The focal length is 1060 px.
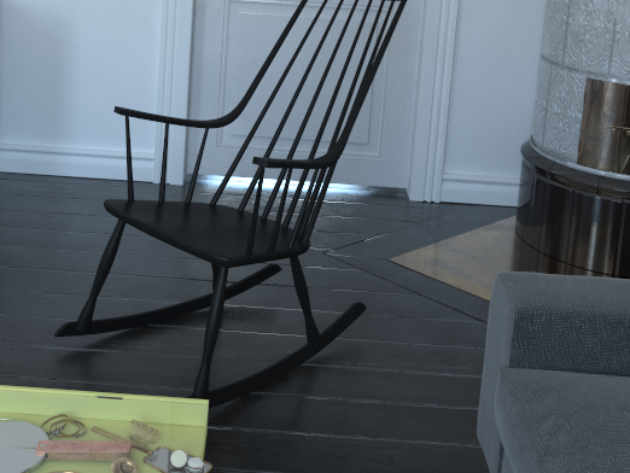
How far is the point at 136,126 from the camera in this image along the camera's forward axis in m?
4.28

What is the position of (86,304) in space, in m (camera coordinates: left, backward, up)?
(0.62, -2.97, -0.18)

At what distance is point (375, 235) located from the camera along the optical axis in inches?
157

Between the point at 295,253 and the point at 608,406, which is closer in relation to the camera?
the point at 608,406

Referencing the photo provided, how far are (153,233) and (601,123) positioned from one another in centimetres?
173

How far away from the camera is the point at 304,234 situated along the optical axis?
2.90m

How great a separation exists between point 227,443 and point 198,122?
0.91 metres

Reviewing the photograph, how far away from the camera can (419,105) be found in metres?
4.26

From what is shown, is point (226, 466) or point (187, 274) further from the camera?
point (187, 274)

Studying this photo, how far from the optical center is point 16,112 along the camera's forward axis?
13.9 ft

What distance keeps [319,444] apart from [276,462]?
0.43 ft

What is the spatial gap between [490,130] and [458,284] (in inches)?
37.5

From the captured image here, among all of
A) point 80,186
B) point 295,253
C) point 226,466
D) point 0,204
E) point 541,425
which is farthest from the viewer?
point 80,186

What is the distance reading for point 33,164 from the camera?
4.31m

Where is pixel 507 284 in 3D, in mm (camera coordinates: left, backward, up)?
(-411, -2369, -96)

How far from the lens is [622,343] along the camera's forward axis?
227 centimetres

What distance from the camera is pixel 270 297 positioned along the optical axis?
11.1ft

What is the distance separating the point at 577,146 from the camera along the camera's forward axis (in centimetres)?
376

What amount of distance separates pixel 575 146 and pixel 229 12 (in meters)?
1.44

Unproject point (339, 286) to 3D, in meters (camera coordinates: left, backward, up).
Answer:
(-0.08, -3.52, -0.15)

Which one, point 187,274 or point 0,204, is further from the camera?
point 0,204

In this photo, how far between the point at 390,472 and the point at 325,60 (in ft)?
6.89

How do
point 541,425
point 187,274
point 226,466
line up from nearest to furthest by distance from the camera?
point 541,425 → point 226,466 → point 187,274
